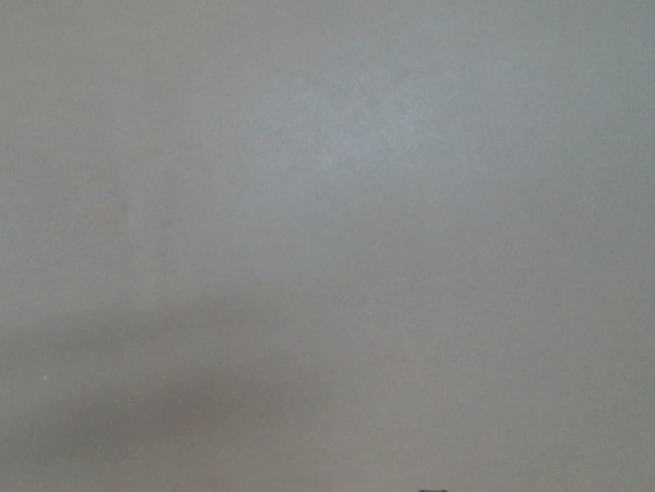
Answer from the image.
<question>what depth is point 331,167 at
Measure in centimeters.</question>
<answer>approximately 62.1 cm</answer>
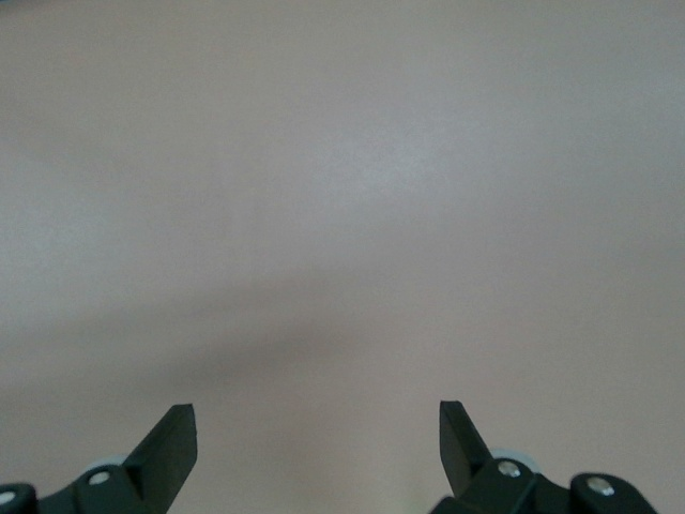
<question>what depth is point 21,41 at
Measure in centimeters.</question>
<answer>approximately 58.5 cm</answer>
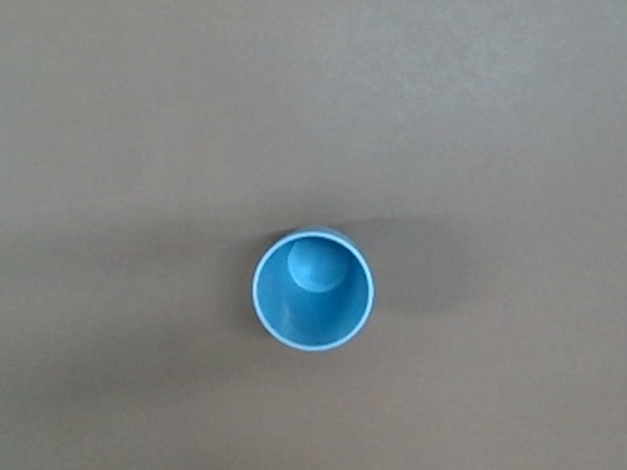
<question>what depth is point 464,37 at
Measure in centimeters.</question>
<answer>approximately 52.6 cm</answer>
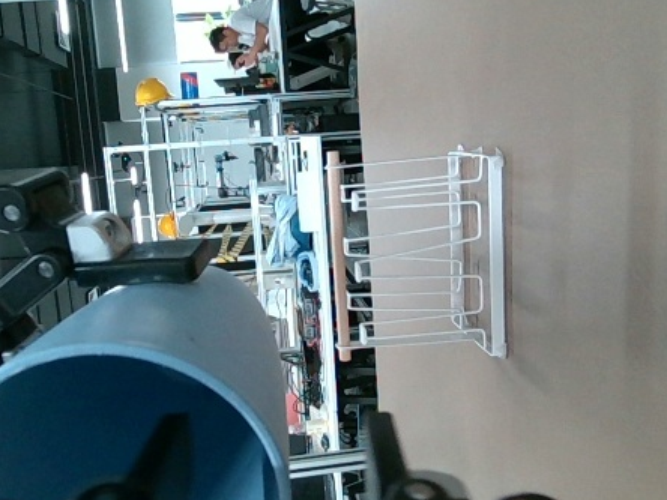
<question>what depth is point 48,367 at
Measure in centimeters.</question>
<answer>approximately 18.3 cm</answer>
